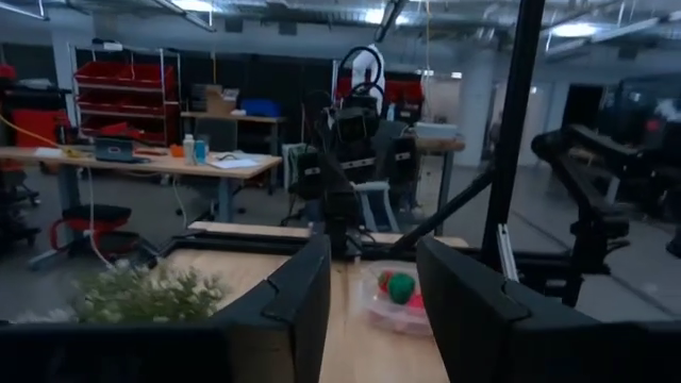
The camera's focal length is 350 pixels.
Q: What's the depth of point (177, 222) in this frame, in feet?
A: 11.4 feet.
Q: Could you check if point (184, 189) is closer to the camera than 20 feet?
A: Yes.
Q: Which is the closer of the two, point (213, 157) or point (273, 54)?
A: Point (213, 157).
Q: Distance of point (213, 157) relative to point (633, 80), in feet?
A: 18.0 feet.
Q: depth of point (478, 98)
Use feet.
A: 16.3 feet.
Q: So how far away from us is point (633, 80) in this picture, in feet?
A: 15.2 feet.
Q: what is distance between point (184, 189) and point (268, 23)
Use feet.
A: 8.8 feet.
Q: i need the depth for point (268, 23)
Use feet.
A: 16.5 feet.
